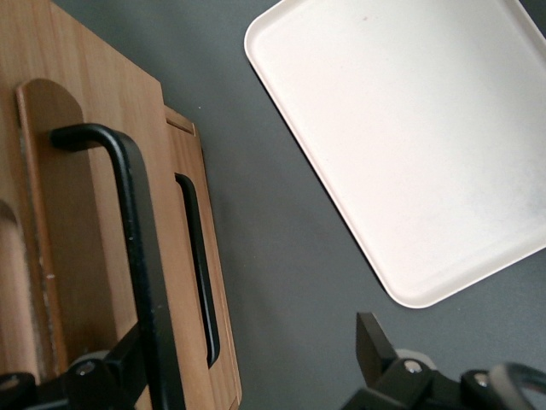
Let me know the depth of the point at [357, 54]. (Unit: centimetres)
37.3 centimetres
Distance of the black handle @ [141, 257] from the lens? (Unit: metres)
0.121 metres
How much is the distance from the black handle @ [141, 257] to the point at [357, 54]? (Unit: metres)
0.347 metres
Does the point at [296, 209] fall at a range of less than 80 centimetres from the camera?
yep
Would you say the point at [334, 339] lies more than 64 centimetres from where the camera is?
nope
